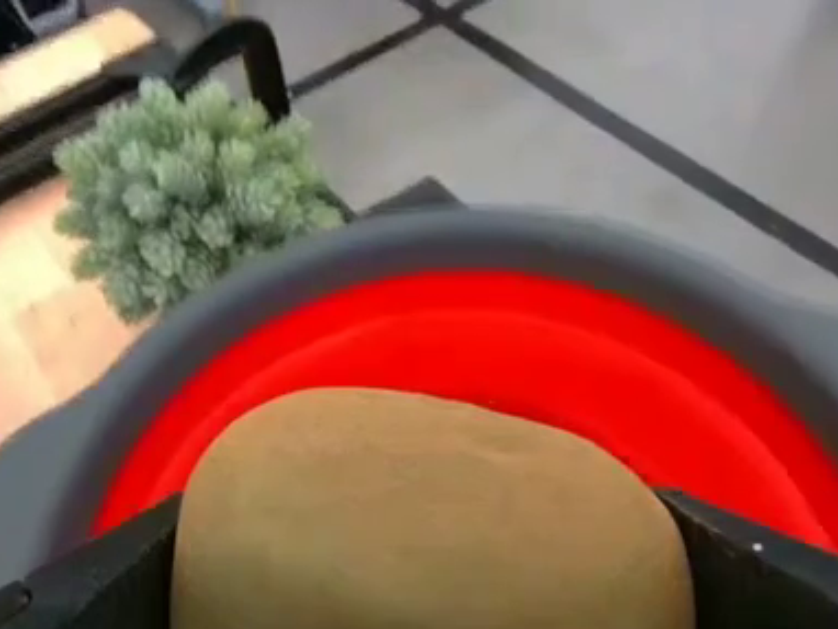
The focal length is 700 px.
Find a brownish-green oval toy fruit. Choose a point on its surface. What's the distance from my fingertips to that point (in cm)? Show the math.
Where the fingertips would meet: pixel (419, 515), depth ≈ 10.9 cm
Brownish-green oval toy fruit: pixel (433, 612), depth ≈ 8.0 cm
Ahead = object depth - fingertip depth = 8.0 - 10.9 = -2.9 cm
Right of the fingertips ≈ -0.1 cm
Down from the fingertips ≈ 0.6 cm
Distance = sqrt(ahead^2 + right^2 + down^2) = sqrt((-2.9)^2 + (-0.1)^2 + 0.6^2) = 3.0 cm
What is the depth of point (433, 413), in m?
0.098
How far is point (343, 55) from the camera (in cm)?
210.2
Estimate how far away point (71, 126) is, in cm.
56.8
